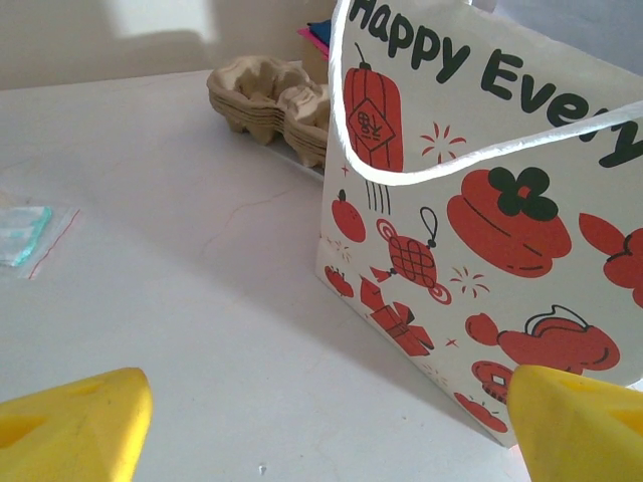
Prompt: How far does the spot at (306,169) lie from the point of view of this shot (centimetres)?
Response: 46.8 cm.

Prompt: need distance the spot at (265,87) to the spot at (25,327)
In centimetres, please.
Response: 36.2 cm.

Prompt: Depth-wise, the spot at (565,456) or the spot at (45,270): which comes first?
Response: The spot at (565,456).

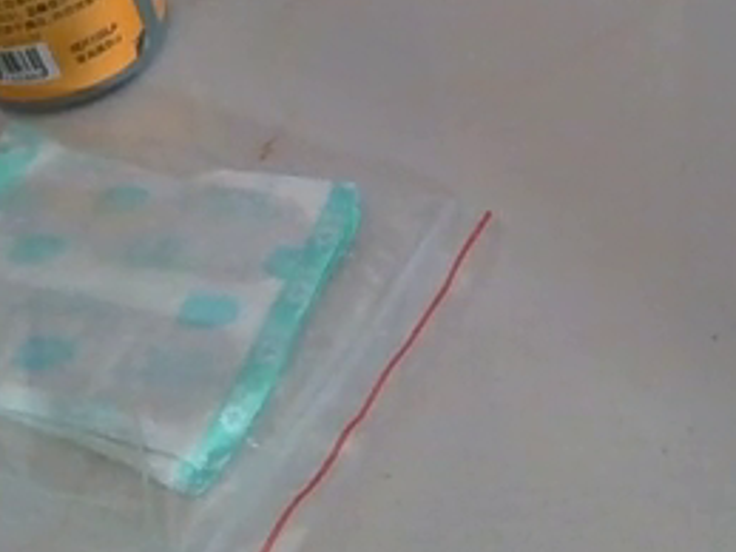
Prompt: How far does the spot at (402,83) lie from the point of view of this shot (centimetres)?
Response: 25.2 cm.

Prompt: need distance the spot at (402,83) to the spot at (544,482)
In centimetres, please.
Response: 10.7 cm.

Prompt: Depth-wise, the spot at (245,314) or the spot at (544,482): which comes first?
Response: The spot at (544,482).

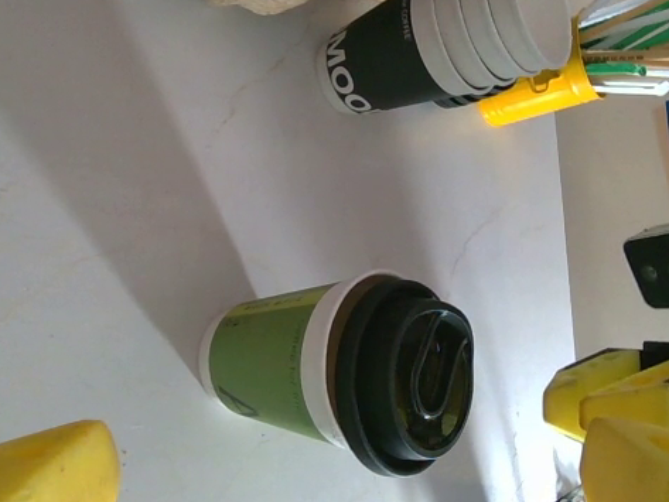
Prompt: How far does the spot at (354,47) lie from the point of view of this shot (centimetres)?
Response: 37.9 cm.

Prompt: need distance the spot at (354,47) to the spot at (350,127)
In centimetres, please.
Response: 6.8 cm.

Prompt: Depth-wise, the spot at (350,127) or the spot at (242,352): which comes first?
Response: The spot at (242,352).

